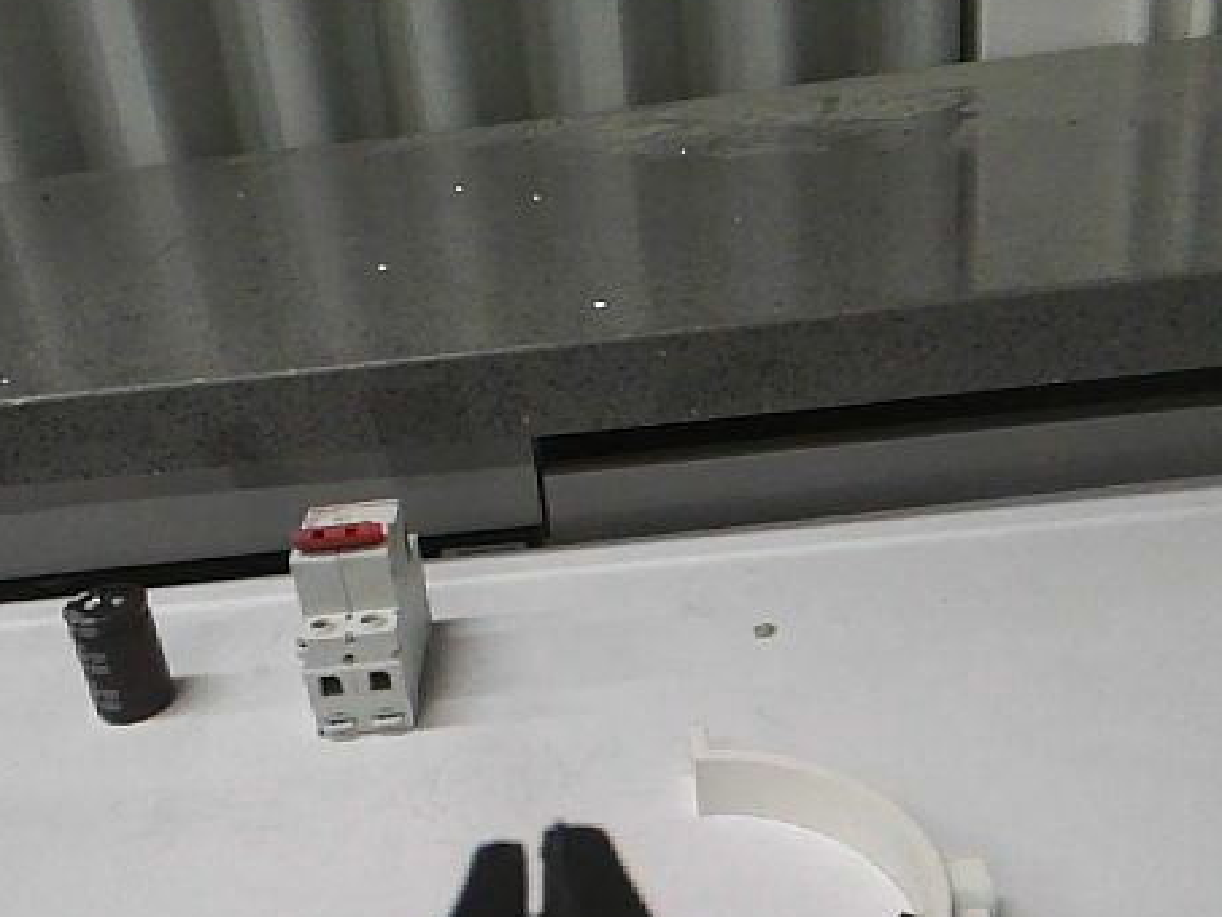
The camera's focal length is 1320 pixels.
The true length of the small black cylinder at (109, 621), not its pixel size, is five centimetres.
In reality, the small black cylinder at (109, 621) is three centimetres wide.
